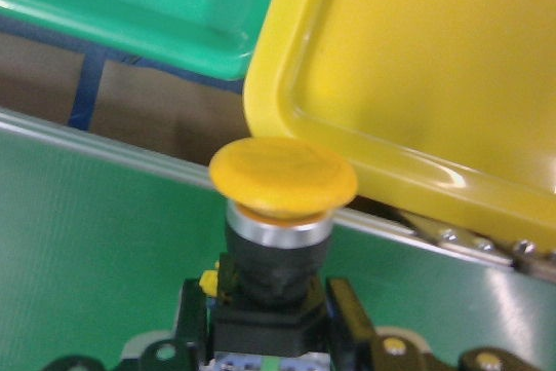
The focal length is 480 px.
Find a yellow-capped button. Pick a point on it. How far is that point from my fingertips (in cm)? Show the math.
Where the fingertips would meet: at (264, 307), depth ≈ 16.0 cm
Yellow-capped button: at (283, 177), depth ≈ 13.0 cm
Ahead = object depth − fingertip depth = 13.0 − 16.0 = -3.0 cm
Right of the fingertips ≈ 0.3 cm
Down from the fingertips ≈ -4.6 cm
Distance = √(ahead² + right² + down²) = √((-3.0)² + 0.3² + (-4.6)²) = 5.5 cm
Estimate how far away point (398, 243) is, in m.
0.172
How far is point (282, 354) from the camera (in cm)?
13.3
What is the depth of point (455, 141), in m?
0.237
